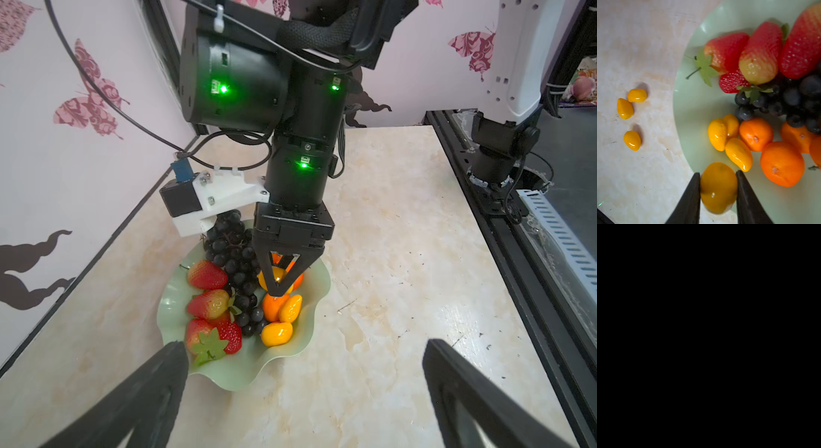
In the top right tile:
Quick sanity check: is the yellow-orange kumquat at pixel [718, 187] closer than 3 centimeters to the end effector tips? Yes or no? Yes
